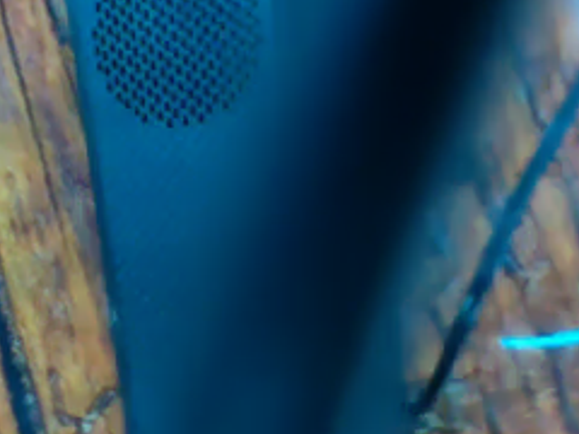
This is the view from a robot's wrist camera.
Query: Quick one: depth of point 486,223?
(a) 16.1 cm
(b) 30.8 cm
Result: (b) 30.8 cm
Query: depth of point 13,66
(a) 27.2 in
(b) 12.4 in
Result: (b) 12.4 in
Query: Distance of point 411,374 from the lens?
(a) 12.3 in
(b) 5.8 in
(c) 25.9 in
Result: (a) 12.3 in
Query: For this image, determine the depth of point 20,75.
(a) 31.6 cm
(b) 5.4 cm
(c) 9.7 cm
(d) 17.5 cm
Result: (a) 31.6 cm
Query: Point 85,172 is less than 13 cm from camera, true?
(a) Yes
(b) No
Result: (b) No
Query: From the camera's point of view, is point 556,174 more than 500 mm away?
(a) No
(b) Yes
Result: (a) No
